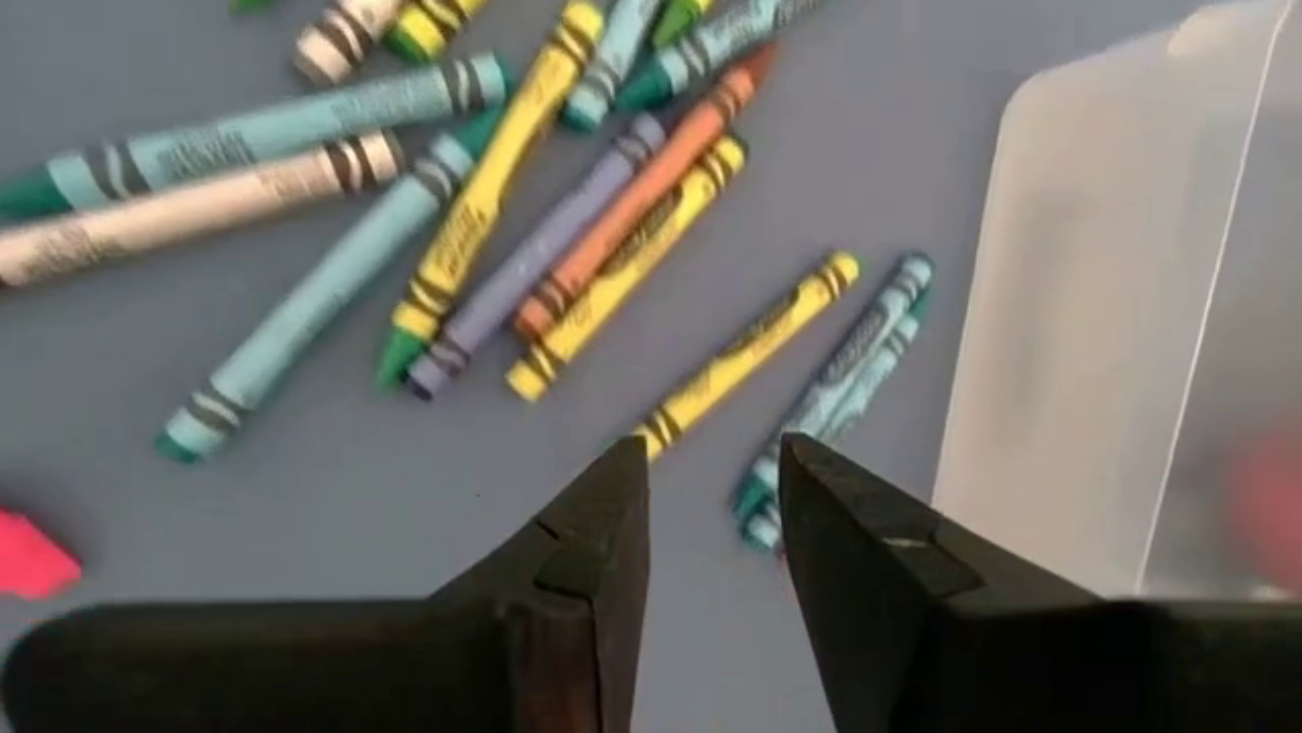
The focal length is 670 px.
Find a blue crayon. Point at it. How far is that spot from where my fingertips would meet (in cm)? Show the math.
Where the fingertips would meet: at (715, 475), depth ≈ 10.9 cm
Blue crayon: at (228, 398), depth ≈ 12.4 cm
Ahead = object depth - fingertip depth = 12.4 - 10.9 = 1.5 cm
Right of the fingertips ≈ -9.0 cm
Down from the fingertips ≈ -1.2 cm
Distance = sqrt(ahead^2 + right^2 + down^2) = sqrt(1.5^2 + (-9.0)^2 + (-1.2)^2) = 9.2 cm
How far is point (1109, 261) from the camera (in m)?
0.165
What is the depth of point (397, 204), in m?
0.129
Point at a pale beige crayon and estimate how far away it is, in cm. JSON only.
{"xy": [62, 245], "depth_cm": 10.9}
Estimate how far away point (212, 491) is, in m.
0.132
